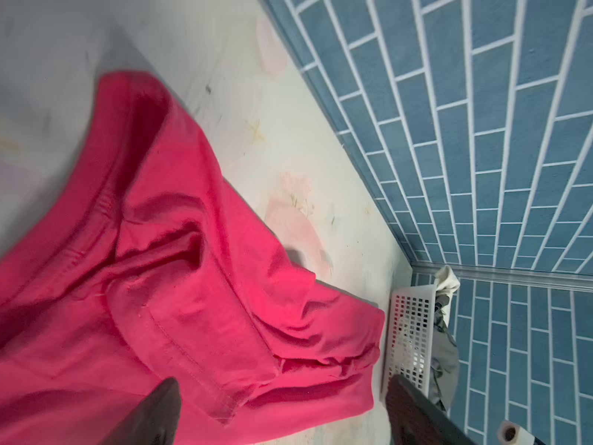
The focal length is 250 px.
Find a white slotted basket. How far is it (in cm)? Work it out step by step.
Location: (408, 354)
Endpoints: (387, 337), (431, 340)
Size in the image = sqrt((431 - 387)^2 + (340 - 337)^2) = 44 px
Actual size: about 10.2 cm
Depth = focal length * actual size / size in the image = 250 * 10.2 / 44 = 58.0 cm
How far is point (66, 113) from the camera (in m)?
0.149
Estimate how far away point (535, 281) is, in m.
0.724
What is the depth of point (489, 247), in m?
0.666
